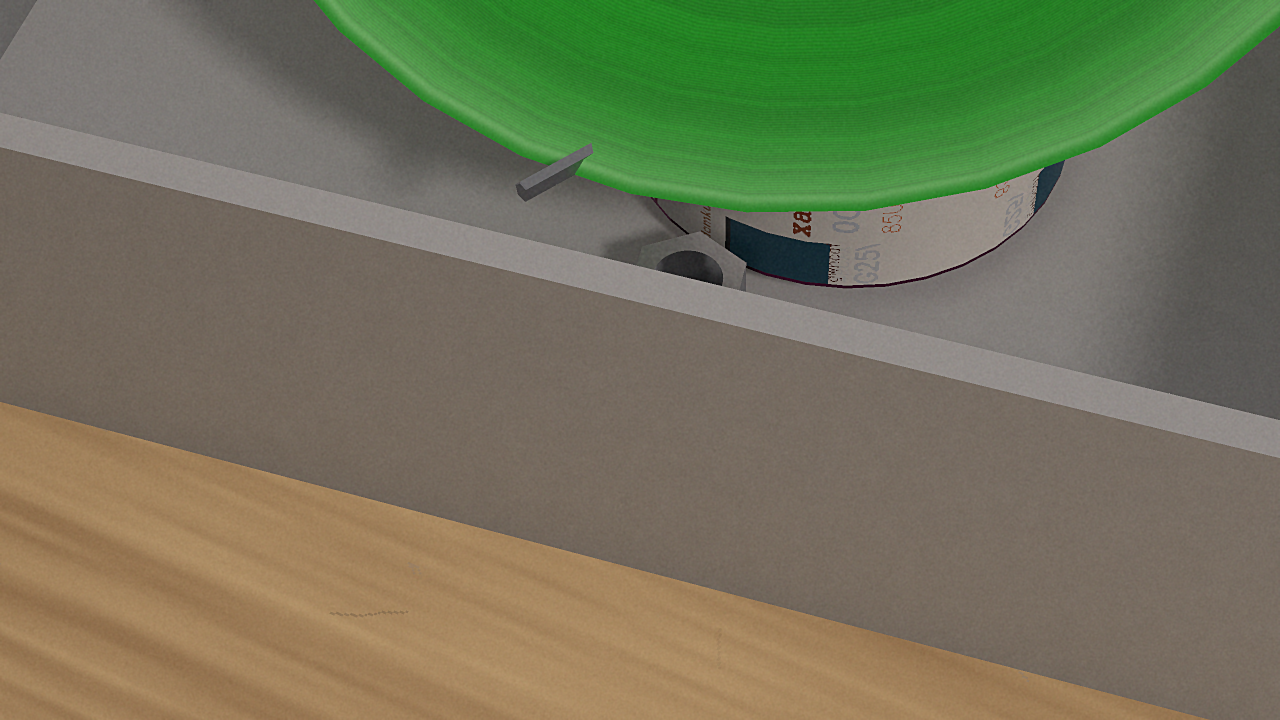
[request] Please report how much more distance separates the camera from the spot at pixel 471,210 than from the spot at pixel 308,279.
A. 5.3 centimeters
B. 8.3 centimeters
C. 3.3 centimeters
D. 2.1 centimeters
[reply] B.
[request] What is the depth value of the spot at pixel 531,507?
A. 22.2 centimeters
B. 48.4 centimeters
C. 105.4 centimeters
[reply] B.
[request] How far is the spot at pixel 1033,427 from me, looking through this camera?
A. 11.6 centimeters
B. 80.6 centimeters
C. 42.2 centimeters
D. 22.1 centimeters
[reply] C.
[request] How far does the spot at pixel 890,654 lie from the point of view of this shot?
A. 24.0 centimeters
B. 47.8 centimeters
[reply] B.
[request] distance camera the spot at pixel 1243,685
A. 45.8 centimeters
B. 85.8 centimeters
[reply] A.
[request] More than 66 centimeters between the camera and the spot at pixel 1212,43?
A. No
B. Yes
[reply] A.
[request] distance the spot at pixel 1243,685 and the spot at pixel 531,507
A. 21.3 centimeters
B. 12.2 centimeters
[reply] B.
